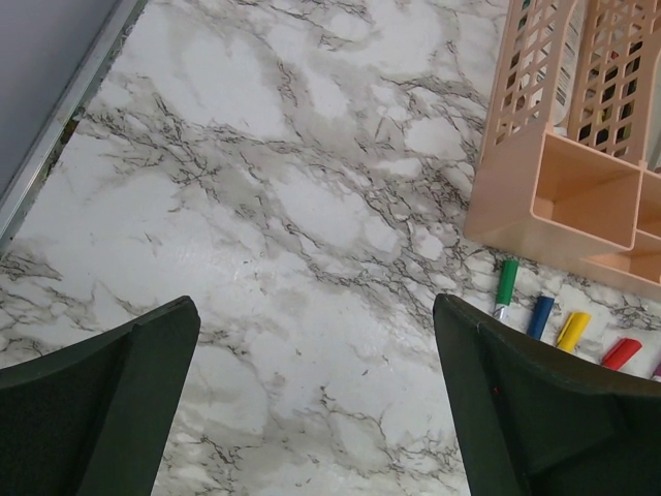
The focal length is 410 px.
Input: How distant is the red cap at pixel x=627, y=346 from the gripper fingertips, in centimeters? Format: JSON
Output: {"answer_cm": 35}
